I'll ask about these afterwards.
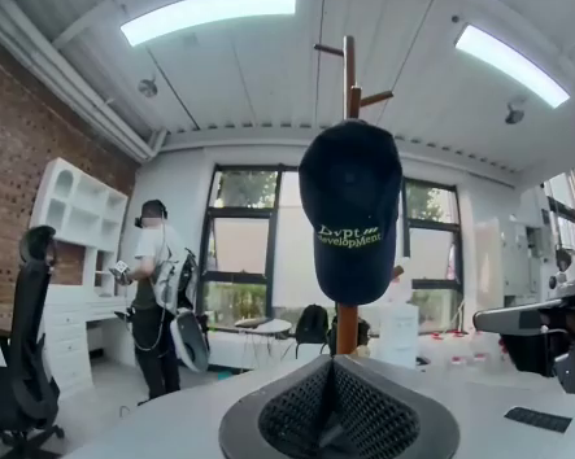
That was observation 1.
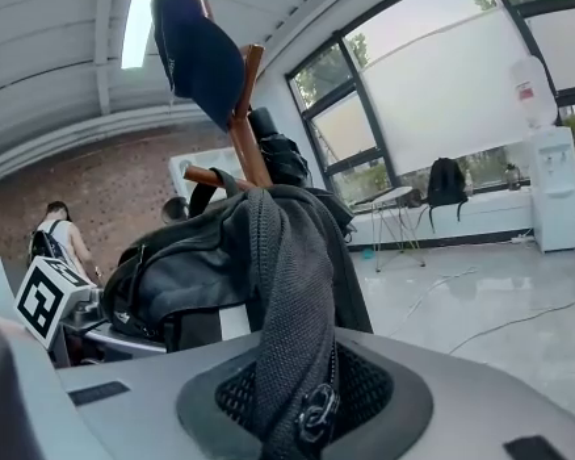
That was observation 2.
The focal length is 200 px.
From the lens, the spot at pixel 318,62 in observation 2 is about 6 feet away.
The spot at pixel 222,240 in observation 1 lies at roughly 8 feet from the camera.
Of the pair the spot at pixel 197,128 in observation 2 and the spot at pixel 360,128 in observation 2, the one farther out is the spot at pixel 197,128 in observation 2.
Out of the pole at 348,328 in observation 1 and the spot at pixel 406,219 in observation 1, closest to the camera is the pole at 348,328 in observation 1.
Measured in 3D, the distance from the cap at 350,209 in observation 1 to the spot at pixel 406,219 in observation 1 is 8 feet.
